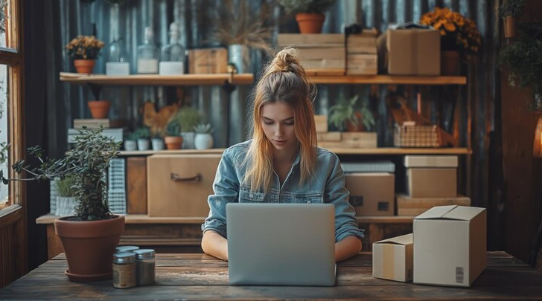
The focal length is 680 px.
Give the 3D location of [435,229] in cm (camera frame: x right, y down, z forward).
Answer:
(44, 21, 182)

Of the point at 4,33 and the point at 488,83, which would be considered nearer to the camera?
the point at 4,33

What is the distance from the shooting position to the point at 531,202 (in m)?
4.04

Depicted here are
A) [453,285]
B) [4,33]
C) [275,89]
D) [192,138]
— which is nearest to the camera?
[453,285]

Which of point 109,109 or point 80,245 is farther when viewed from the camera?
point 109,109

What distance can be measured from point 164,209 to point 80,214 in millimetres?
1636

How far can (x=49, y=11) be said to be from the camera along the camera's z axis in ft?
12.6

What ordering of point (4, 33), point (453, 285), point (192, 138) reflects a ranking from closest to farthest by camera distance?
point (453, 285) → point (4, 33) → point (192, 138)

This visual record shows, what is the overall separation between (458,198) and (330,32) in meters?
1.21

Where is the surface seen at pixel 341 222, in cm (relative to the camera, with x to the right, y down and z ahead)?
(24, 25, 234)

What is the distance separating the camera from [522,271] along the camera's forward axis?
2025mm

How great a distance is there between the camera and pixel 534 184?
13.2 feet

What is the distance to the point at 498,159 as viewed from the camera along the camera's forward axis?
4.04 meters

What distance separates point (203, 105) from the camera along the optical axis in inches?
159

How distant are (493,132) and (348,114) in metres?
0.92

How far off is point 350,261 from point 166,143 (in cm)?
189

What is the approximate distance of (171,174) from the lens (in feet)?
11.8

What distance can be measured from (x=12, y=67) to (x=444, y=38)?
2287mm

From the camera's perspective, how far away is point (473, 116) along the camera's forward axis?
159 inches

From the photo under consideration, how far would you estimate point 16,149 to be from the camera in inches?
132

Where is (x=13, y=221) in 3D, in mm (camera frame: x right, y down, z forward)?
(-1256, 345, 3299)

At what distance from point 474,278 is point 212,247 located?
0.84 meters
